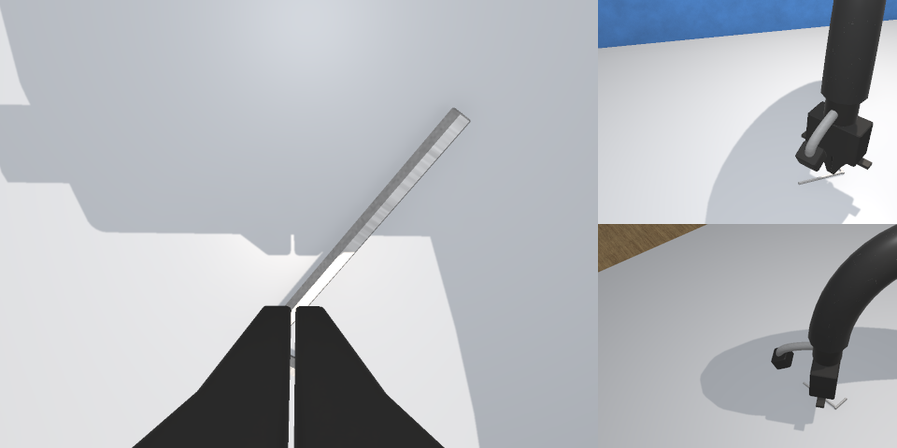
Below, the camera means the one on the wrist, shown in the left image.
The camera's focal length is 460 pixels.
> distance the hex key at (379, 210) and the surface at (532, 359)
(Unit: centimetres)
7.4 centimetres
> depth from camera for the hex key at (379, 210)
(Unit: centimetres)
10.8 centimetres
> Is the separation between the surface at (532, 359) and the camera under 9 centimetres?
no
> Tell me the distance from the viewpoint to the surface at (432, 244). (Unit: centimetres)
11.8 centimetres
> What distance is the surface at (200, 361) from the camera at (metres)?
0.138 metres
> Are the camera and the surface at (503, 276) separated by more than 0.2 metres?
no
